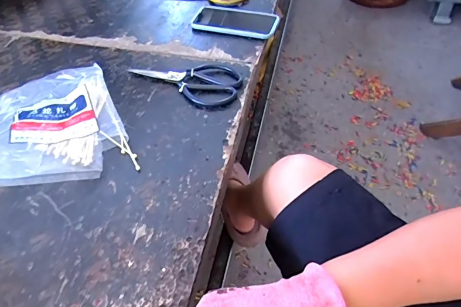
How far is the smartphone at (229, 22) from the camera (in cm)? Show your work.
Edge pixels: (193, 16), (277, 27)
Real size across the line of sight ≈ 17.5 cm
Size in the image = √((277 − 193)² + (27 − 16)²) = 85 px
Focal length ≈ 350 px
Distance from the camera = focal length × real size ÷ size in the image = 350 × 17.5 ÷ 85 = 72.1 cm
